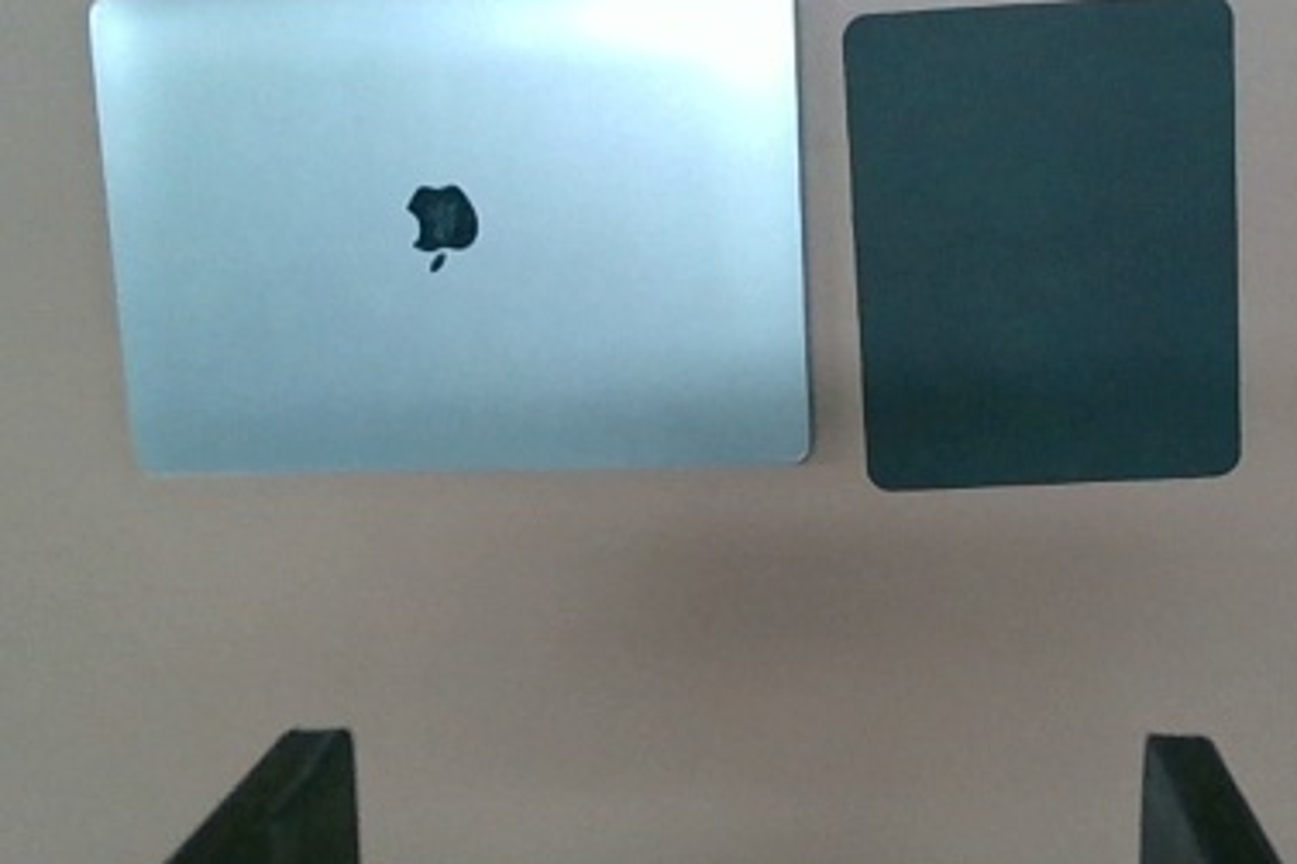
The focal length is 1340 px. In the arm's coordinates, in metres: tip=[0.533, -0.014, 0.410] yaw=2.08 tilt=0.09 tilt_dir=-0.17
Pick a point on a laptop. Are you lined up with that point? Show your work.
Laptop: pixel (438, 228)
Where the gripper would land: (869, 251)
Gap right in the picture ≈ -0.185 m
Gap up in the picture ≈ 0.014 m
Picture right, in the arm's axes = (cos(yaw), sin(yaw)) = (cos(2.08), sin(2.08)) = (-0.487, 0.873)
Picture up, in the arm's axes = (-sin(yaw), cos(yaw)) = (-0.873, -0.487)
Move = gap right × picture right + gap up × picture up = -0.185 × (-0.487, 0.873) + 0.014 × (-0.873, -0.487) = (0.078, -0.168) m
Goal = tip + move = (0.533, -0.014) + (0.078, -0.168) = (0.611, -0.182) m
Length of the move = √(0.078² + (-0.168)²) = 0.185 m
Lined up (within 0.02 m)? 0.185 ≥ 0.02, so no
